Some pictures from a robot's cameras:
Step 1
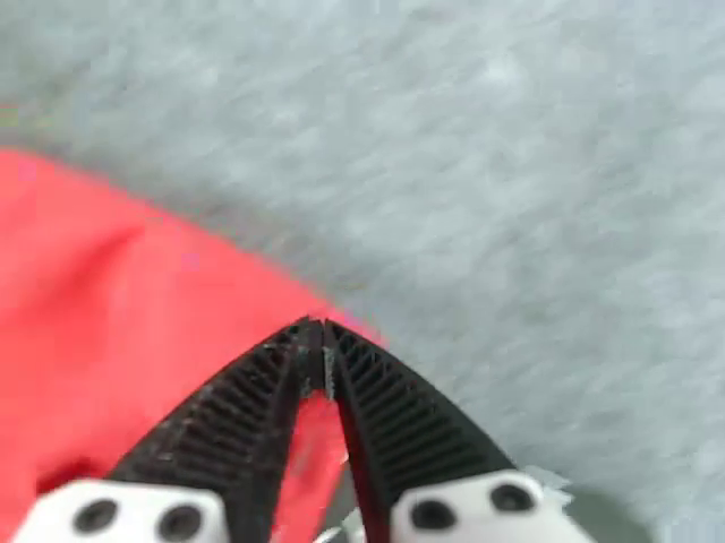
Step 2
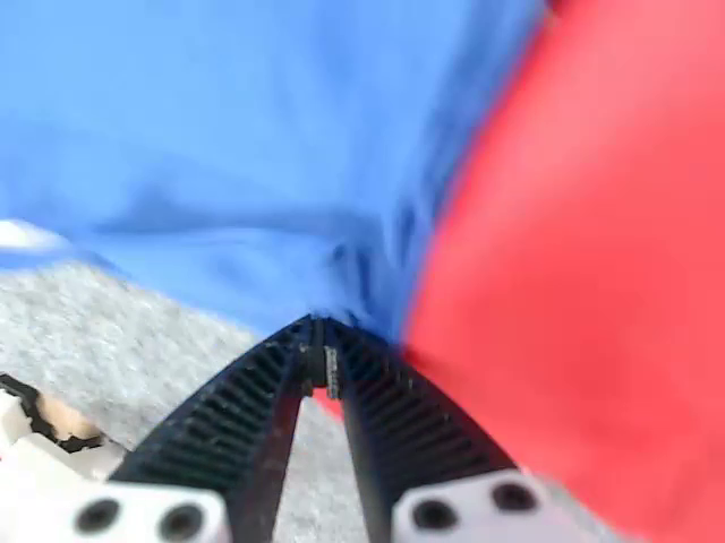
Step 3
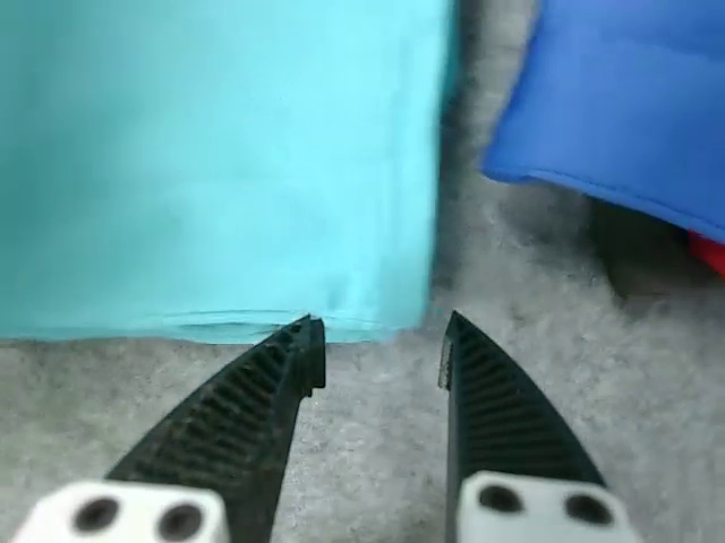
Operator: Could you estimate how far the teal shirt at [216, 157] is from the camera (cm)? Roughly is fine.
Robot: Approximately 18 cm.
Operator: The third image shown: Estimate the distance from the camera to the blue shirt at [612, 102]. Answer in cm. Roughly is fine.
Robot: Approximately 12 cm.
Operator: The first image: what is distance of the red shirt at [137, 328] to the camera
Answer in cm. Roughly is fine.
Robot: Approximately 15 cm.
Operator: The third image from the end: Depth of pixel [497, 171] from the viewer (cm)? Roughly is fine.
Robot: Approximately 18 cm.
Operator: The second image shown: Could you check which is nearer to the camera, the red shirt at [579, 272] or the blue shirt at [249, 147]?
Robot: The red shirt.
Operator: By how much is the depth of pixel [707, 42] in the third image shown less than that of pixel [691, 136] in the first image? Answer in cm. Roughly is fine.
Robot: 7 cm.
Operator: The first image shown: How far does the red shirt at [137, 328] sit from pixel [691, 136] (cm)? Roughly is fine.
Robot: Approximately 21 cm.
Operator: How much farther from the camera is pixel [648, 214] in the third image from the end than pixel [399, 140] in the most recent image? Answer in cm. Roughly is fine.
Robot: 3 cm.
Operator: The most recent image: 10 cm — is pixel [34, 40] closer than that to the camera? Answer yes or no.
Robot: No.
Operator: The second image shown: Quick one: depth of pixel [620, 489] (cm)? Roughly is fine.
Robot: Approximately 16 cm.
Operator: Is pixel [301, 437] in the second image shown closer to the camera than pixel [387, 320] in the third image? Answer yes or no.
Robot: No.
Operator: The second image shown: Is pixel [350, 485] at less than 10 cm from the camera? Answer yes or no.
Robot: No.
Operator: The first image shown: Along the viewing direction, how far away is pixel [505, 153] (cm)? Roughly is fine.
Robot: Approximately 18 cm.
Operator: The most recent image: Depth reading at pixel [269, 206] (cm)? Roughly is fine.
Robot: Approximately 18 cm.
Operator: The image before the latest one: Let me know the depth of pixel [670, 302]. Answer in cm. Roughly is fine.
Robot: Approximately 12 cm.
